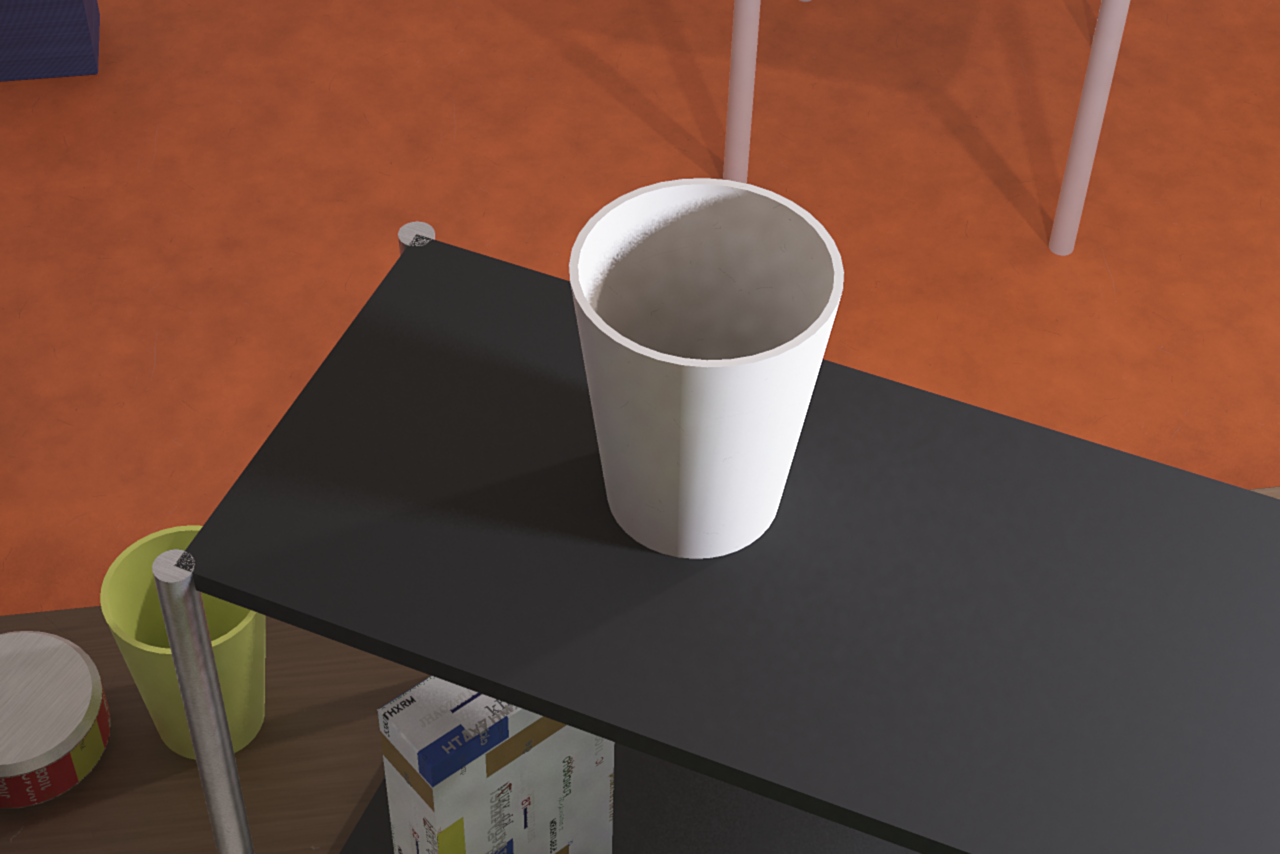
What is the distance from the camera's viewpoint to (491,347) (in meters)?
0.82

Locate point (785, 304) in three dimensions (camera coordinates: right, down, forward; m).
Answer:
(0.049, -0.042, 0.737)

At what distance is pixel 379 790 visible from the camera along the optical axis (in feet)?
3.38

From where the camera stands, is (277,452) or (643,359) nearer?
(643,359)

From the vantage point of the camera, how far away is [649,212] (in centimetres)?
72.4

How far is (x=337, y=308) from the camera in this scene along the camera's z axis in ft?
7.75

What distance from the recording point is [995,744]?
0.70 m

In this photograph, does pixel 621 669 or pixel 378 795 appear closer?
pixel 621 669

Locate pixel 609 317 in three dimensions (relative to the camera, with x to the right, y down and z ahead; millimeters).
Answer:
(-10, -37, 736)

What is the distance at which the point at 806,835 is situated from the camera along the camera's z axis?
1.02 m

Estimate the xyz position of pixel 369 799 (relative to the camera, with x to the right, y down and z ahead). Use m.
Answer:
(-0.130, 0.178, 1.038)

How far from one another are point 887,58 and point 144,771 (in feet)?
6.00

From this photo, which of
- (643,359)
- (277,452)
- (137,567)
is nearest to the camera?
(643,359)

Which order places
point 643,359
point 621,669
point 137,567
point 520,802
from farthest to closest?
point 137,567 → point 520,802 → point 621,669 → point 643,359

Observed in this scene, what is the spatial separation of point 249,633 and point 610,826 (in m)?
0.19

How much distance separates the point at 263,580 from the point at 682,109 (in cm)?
191.9

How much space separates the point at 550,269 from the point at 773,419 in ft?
5.66

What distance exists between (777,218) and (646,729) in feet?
0.57

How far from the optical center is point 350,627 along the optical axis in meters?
0.73

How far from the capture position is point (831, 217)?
2.48 meters

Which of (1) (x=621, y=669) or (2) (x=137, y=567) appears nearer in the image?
(1) (x=621, y=669)

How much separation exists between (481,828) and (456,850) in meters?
0.01

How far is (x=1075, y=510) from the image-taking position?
0.77m
